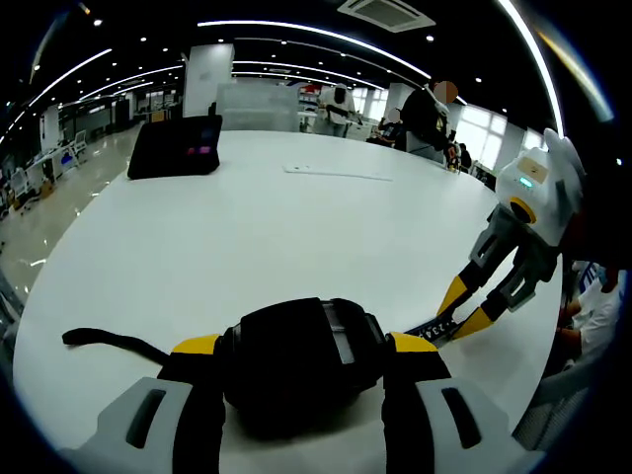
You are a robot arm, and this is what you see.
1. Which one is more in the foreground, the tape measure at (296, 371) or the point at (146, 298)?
tape measure at (296, 371)
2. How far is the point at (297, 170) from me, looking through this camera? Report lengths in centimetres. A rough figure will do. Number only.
48
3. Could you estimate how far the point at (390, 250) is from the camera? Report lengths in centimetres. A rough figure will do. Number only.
28
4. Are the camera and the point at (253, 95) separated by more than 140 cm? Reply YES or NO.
NO
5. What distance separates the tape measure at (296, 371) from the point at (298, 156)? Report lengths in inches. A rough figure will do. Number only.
24
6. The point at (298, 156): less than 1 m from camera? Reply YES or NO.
YES
